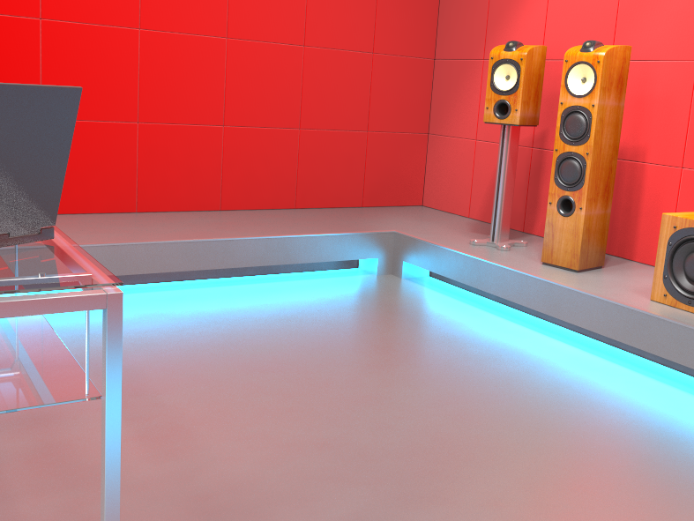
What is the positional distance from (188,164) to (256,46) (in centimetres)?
80

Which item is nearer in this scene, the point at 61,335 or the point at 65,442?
the point at 65,442

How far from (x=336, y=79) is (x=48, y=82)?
67.3 inches

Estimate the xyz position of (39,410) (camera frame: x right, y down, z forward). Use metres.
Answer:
(-0.92, 0.45, 2.37)

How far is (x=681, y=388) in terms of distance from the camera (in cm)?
290

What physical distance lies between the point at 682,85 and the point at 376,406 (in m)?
2.26

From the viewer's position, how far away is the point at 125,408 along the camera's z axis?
242 cm

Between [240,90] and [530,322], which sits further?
[240,90]

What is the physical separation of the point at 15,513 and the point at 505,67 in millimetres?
3010

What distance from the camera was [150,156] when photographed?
4.37 meters

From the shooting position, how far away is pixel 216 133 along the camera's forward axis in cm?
454

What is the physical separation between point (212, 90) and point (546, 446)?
2957mm

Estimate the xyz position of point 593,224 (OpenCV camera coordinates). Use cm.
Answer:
(114, -17, 359)

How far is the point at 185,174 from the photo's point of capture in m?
4.50

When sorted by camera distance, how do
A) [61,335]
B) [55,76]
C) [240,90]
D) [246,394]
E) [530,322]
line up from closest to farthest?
[246,394], [61,335], [530,322], [55,76], [240,90]

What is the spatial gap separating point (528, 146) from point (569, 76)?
1.03 meters

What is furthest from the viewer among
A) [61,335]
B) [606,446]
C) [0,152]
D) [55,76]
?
[55,76]

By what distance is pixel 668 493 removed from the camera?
2.10 metres

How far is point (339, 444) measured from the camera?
227 cm

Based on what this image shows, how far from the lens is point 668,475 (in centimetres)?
220

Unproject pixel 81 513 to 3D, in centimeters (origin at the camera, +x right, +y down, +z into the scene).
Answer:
(-61, 58, 184)

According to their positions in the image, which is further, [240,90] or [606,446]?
[240,90]

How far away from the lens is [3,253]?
1336mm
